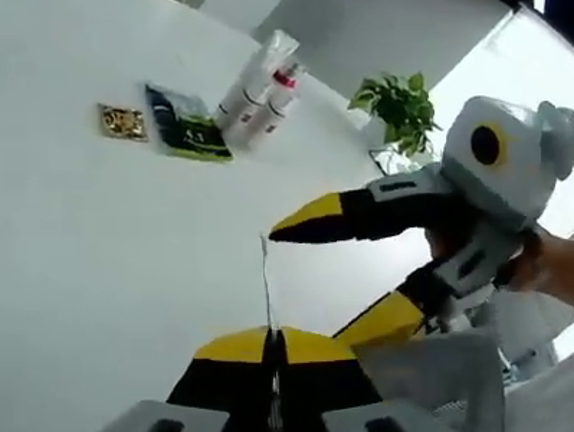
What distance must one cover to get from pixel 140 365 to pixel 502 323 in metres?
1.919

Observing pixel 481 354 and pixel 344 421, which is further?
pixel 481 354

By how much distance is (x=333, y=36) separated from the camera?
9.317 feet

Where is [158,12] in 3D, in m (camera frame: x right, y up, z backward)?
(-0.356, 0.565, -0.655)

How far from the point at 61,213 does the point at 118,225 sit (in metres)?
0.056

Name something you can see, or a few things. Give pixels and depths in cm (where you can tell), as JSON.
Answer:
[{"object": "potted plant", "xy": [400, 108], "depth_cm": 107.2}, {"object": "white table", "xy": [12, 257]}, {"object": "dark green sachet", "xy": [187, 124], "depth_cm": 40.8}, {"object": "thin packet", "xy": [266, 278]}]

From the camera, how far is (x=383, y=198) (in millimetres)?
186

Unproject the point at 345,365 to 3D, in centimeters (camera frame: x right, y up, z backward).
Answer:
(1.7, -4.2, -7.8)

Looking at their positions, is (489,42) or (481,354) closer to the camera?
(481,354)

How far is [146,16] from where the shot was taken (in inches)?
22.72

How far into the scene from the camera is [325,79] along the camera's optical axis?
293.0cm

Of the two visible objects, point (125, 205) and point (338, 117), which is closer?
point (125, 205)

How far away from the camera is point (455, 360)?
259 millimetres

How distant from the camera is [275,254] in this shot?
0.376 m

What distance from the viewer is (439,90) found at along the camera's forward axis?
90.58 inches

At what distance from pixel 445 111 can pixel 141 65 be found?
8.376 ft

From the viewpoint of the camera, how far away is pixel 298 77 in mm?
456

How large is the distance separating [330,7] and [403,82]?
2.384 metres
